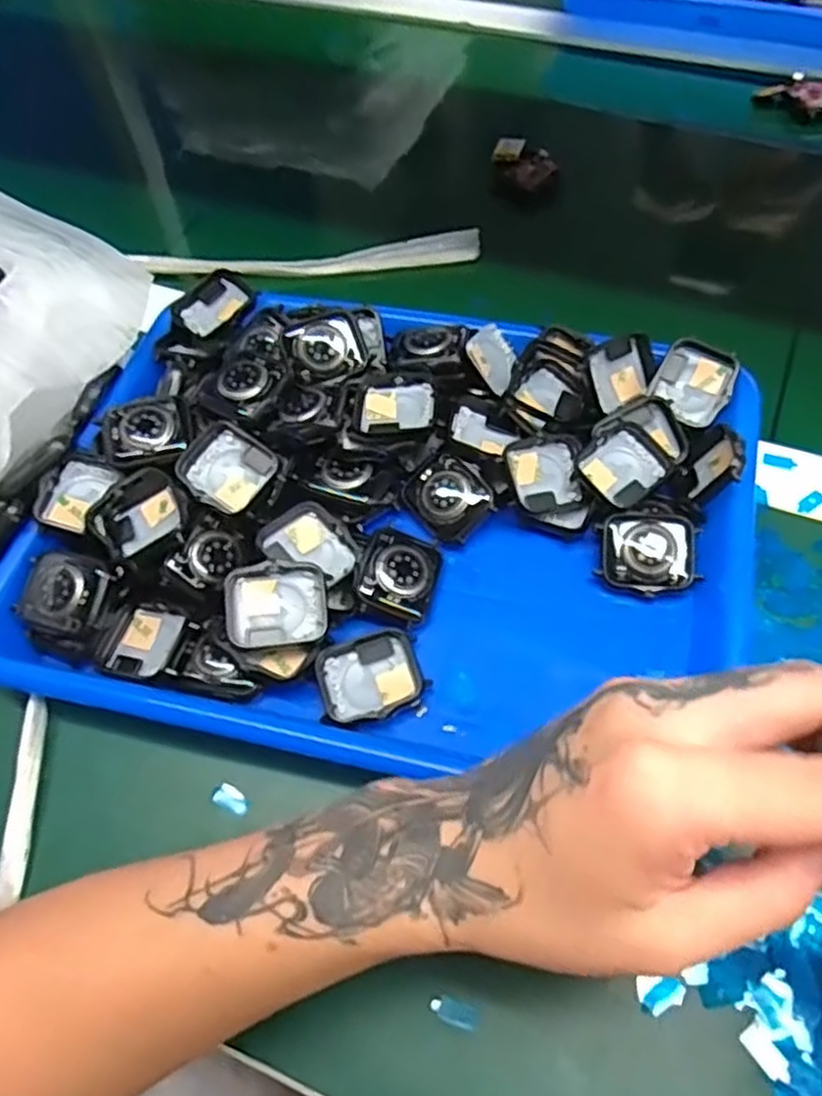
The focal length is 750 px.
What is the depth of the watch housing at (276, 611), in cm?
33.2
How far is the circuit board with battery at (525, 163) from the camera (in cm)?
54.1
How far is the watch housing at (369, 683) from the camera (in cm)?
33.1
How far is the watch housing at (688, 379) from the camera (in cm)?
39.5
